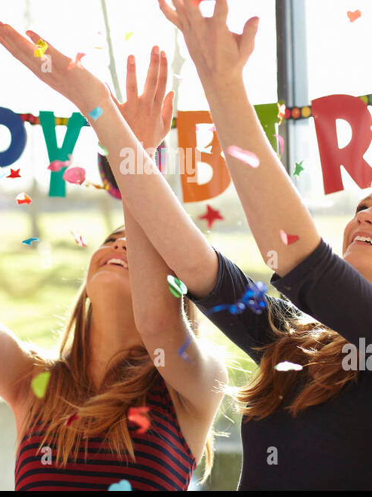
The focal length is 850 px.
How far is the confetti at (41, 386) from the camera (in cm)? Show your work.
Edge pixels: (47, 370), (39, 398)
Real size ~ 5.7 cm
Apparent size = sqrt((47 - 39)**2 + (398 - 370)**2) = 29 px
Distance from the camera = focal length * real size / apparent size = 850 * 5.7 / 29 = 167.1 cm
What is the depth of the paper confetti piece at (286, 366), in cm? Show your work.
Edge pixels: (274, 367), (303, 367)
Real size ~ 4.7 cm
Apparent size = 303 - 274 = 29 px
Distance from the camera = focal length * real size / apparent size = 850 * 4.7 / 29 = 137.8 cm
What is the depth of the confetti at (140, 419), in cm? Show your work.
Edge pixels: (139, 406), (139, 433)
Real size ~ 4.8 cm
Apparent size = 433 - 406 = 27 px
Distance from the camera = focal length * real size / apparent size = 850 * 4.8 / 27 = 151.1 cm
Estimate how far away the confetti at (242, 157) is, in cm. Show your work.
Edge pixels: (226, 147), (259, 164)
Real size ~ 5.4 cm
Apparent size = sqrt((259 - 226)**2 + (164 - 147)**2) = 37 px
Distance from the camera = focal length * real size / apparent size = 850 * 5.4 / 37 = 124.1 cm
